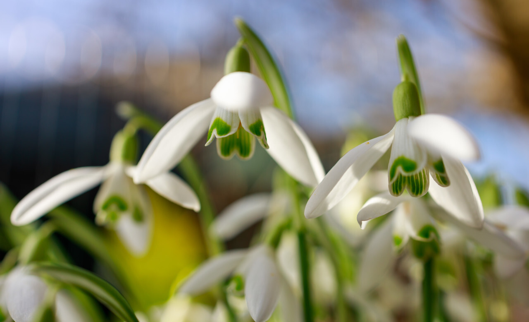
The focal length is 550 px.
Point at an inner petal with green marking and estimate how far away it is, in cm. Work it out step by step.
Location: (407, 164)
Edge pixels: (401, 118), (412, 196)
Apparent span = √((412 - 401)² + (196 - 118)²) = 79 px
True span ≈ 1.4 cm
Distance from the camera = focal length × true span / apparent span = 550 × 1.4 / 79 = 9.7 cm
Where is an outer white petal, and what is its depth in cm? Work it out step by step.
Location: (55, 193)
Edge pixels: (11, 219), (104, 167)
Apparent span = √((104 - 11)² + (219 - 167)²) = 107 px
True span ≈ 2.3 cm
Distance from the camera = focal length × true span / apparent span = 550 × 2.3 / 107 = 11.8 cm
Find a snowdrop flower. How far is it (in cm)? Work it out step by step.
Location: (109, 197)
Edge pixels: (24, 197), (198, 200)
Apparent span = √((198 - 24)² + (200 - 197)²) = 174 px
True span ≈ 4.1 cm
Distance from the camera = focal length × true span / apparent span = 550 × 4.1 / 174 = 13.0 cm
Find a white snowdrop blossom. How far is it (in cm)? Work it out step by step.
Location: (234, 132)
Edge pixels: (160, 132), (306, 135)
Apparent span = √((306 - 160)² + (135 - 132)²) = 146 px
True span ≈ 2.8 cm
Distance from the camera = focal length × true span / apparent span = 550 × 2.8 / 146 = 10.5 cm
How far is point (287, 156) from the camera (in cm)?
10.6
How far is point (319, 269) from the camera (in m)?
0.170
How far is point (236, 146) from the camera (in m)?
0.113
